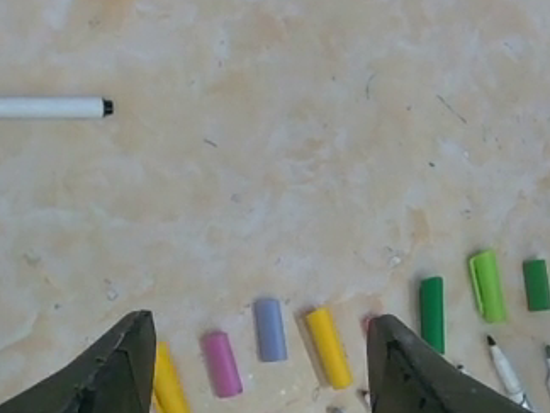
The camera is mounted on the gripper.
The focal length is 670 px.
Prompt: If I drew a straight line from pixel [189, 257] to pixel [173, 123], how long would it be in cm? Return JSON.
Response: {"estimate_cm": 6.9}

Prompt: please estimate depth for pixel [173, 123]
(in cm) Return JSON.
Response: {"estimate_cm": 33.9}

Prompt: What's the length of the vector from pixel [308, 41] to pixel [415, 233] in cm? Return JSON.
Response: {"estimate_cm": 12.3}

